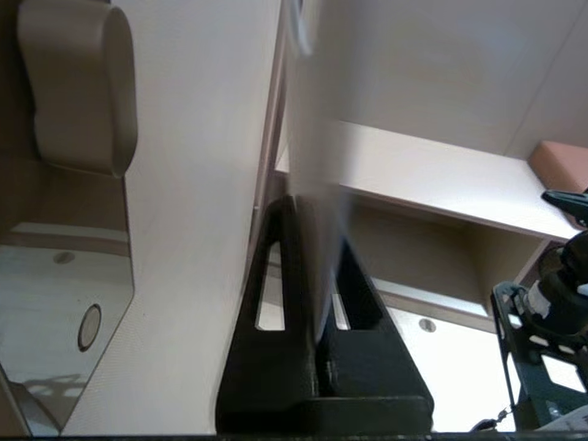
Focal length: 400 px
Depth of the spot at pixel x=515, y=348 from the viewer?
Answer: 0.61 m
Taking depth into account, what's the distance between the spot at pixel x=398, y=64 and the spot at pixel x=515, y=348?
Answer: 1.03 m
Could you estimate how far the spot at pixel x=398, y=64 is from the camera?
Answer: 1.36 m
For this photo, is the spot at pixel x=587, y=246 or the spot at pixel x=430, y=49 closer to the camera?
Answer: the spot at pixel x=587, y=246
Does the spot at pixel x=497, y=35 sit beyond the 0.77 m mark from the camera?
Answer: yes
